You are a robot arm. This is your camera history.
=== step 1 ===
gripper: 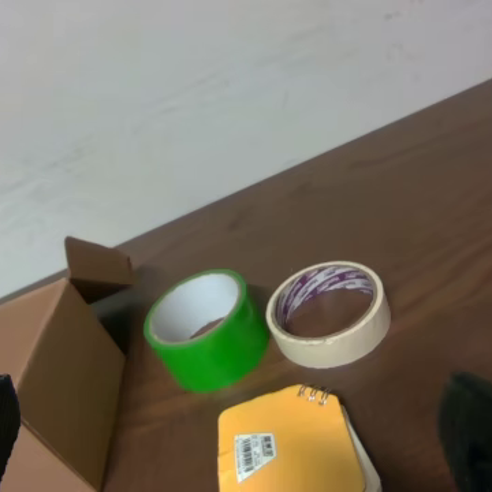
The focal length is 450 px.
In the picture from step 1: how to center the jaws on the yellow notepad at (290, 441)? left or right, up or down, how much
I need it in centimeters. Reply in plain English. Correction is 3.7 centimetres right and 13.8 centimetres down.
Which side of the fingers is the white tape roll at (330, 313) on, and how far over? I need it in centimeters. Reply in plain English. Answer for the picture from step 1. Maybe 8.2 centimetres right.
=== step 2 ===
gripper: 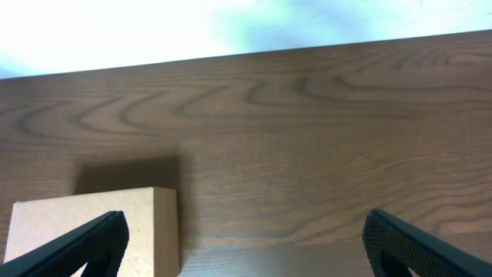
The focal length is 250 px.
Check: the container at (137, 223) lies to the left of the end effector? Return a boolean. true
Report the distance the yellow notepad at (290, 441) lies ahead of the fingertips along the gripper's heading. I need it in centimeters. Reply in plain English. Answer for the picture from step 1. About 11.3 centimetres, forward only.
